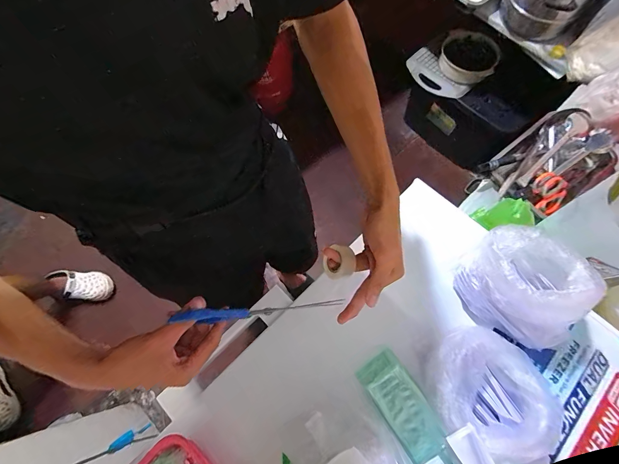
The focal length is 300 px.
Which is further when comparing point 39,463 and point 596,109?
point 596,109

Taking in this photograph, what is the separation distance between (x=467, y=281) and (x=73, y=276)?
1501mm

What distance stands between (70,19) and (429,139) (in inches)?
60.35

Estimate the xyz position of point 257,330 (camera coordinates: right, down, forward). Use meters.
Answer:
(-0.092, 0.174, 0.529)

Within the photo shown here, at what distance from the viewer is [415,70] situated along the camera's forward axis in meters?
1.386

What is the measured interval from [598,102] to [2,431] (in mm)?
2179

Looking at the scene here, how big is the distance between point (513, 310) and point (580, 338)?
180 millimetres

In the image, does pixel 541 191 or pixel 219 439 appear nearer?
pixel 219 439

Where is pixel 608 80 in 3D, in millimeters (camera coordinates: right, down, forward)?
(832, -420, 829)

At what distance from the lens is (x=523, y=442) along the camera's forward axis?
1.269 ft

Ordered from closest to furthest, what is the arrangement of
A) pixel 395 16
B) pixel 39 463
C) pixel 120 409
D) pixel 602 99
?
1. pixel 39 463
2. pixel 602 99
3. pixel 120 409
4. pixel 395 16

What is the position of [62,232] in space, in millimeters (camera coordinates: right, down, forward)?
(-1255, 4, 1555)

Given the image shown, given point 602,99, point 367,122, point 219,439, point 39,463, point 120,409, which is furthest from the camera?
point 120,409

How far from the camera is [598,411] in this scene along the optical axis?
0.450 m

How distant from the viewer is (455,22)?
4.010 feet

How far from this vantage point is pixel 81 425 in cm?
87.3

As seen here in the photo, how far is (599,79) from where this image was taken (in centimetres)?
85.7

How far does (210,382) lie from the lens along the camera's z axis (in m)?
0.482

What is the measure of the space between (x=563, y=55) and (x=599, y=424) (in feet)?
3.361

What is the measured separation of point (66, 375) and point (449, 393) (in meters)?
0.460

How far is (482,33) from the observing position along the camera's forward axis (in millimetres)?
1189

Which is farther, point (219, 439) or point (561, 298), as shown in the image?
point (219, 439)

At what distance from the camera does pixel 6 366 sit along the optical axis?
1.251m
